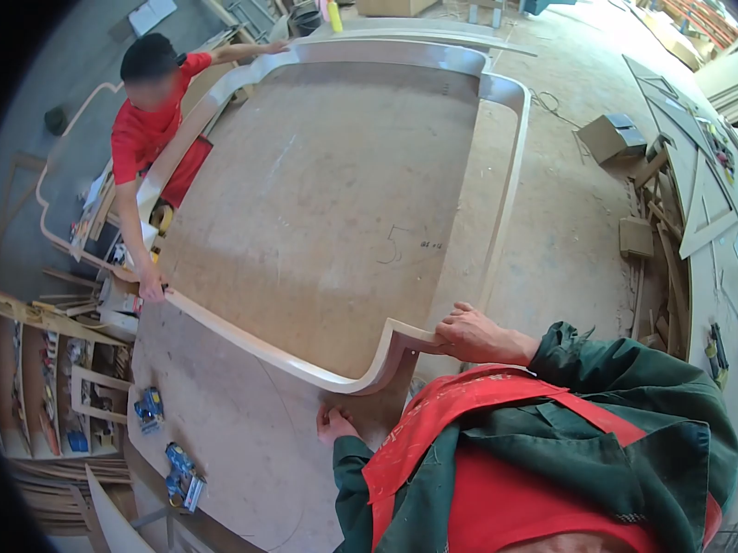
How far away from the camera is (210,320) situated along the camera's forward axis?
24.27 inches

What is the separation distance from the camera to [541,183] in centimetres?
154.0

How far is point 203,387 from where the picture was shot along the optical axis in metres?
0.690

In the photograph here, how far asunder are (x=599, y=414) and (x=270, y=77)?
1.594 meters

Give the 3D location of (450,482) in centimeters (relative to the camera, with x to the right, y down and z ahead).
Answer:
(6.7, 18.4, 19.7)

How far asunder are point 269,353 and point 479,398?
1.419ft

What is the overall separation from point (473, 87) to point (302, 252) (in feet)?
2.759

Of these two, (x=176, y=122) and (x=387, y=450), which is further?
(x=176, y=122)

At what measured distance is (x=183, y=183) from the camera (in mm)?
1022

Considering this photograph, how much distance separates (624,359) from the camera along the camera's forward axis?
0.809 feet

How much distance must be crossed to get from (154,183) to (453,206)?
47.25 inches

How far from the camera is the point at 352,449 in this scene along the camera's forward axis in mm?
488

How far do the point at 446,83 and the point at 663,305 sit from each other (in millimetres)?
1842

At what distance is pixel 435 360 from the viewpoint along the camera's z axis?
48.81 inches

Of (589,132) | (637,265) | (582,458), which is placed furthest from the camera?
(589,132)

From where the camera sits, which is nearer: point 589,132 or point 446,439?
point 446,439

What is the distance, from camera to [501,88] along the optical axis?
0.715 m

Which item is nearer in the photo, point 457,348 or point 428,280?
point 457,348

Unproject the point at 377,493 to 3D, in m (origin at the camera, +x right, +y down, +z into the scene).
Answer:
(0.002, 0.248, 0.256)

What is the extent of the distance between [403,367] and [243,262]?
1.733 feet

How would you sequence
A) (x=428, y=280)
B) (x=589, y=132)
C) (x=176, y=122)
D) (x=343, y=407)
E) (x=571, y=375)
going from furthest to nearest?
1. (x=589, y=132)
2. (x=176, y=122)
3. (x=428, y=280)
4. (x=343, y=407)
5. (x=571, y=375)

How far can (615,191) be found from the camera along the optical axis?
1.408m

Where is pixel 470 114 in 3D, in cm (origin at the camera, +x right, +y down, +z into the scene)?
(31.8, -54.4, 78.7)
